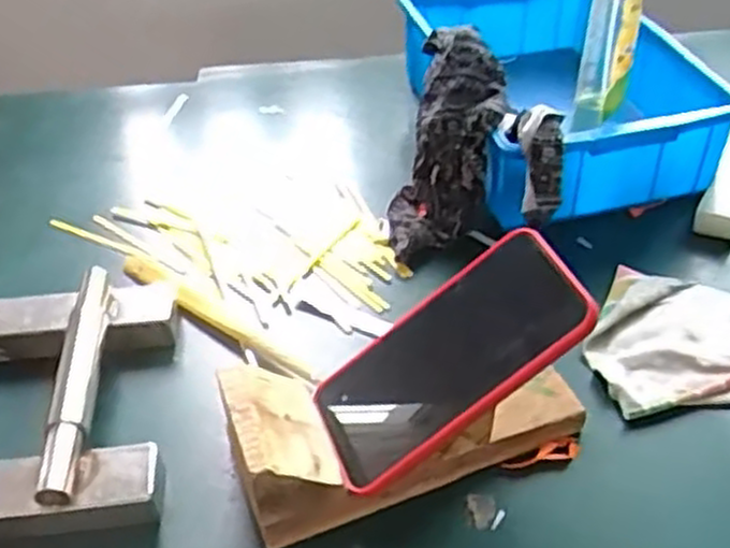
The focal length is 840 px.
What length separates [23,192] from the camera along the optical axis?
72.6cm

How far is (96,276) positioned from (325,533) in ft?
0.76

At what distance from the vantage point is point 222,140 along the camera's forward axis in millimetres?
814

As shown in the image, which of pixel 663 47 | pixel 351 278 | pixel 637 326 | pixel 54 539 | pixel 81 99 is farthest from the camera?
pixel 81 99

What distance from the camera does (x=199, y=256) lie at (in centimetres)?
64.4

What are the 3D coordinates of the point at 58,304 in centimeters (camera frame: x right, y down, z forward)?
(-21.1, 2.1, 57.9)

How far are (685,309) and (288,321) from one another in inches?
10.83

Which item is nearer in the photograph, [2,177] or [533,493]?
[533,493]

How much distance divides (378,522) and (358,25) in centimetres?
114.6

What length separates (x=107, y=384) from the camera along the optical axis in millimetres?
558

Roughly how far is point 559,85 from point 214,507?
1.774 ft

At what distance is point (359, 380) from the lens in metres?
0.49

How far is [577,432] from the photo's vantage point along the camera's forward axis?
0.51m

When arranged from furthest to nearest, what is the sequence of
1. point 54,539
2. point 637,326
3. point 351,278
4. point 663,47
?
1. point 663,47
2. point 351,278
3. point 637,326
4. point 54,539

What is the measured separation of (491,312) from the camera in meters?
0.47

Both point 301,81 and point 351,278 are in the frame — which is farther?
point 301,81

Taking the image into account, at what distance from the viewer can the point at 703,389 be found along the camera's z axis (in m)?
0.53

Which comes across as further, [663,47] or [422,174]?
[663,47]

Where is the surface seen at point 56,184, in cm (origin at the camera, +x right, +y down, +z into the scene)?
(-26.9, -7.8, 73.2)

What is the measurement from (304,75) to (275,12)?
710 mm

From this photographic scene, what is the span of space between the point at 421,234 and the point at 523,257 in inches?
6.81

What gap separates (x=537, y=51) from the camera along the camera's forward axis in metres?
0.88

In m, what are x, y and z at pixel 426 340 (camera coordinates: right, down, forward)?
(0.035, 0.038, 0.483)
